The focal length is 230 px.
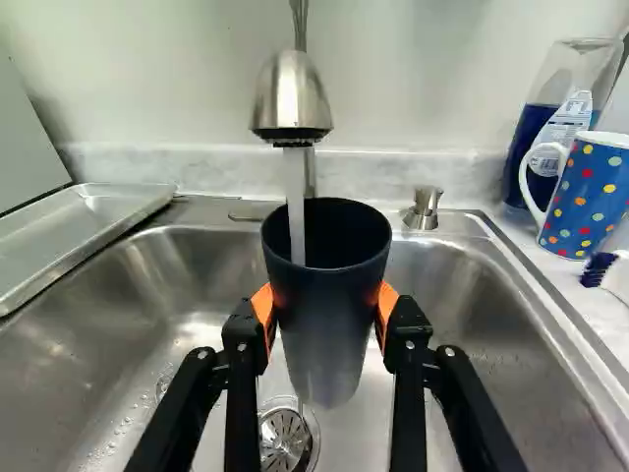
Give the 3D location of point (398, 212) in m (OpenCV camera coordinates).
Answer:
(0.132, -0.058, 0.413)

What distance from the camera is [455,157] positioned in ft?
1.317

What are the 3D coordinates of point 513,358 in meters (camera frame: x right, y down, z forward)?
(0.211, 0.125, 0.256)

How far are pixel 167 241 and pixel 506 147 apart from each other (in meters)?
0.600

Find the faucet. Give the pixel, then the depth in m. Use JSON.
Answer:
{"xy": [292, 96], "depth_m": 0.132}

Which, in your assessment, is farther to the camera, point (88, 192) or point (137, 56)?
point (88, 192)

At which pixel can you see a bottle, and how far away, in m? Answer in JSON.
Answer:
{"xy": [568, 129], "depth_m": 0.289}

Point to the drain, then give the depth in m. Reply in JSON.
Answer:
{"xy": [283, 438], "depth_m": 0.326}

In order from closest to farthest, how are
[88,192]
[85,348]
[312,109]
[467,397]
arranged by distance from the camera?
1. [467,397]
2. [312,109]
3. [85,348]
4. [88,192]

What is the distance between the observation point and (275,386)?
1.244ft

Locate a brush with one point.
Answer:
[611,271]

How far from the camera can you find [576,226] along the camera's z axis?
279 mm

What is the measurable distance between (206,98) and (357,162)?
0.288 meters

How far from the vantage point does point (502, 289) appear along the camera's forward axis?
0.922 feet

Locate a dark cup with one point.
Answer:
[332,338]

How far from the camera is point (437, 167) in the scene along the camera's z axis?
412mm

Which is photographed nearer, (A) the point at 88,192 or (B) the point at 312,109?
(B) the point at 312,109

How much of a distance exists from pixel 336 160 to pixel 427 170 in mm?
162

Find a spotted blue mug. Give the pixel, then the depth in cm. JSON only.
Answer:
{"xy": [587, 196], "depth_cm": 26.0}

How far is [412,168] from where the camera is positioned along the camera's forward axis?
16.41 inches

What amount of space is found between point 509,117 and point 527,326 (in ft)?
1.117

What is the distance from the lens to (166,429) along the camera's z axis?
0.286ft

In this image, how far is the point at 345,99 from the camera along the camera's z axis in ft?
1.283
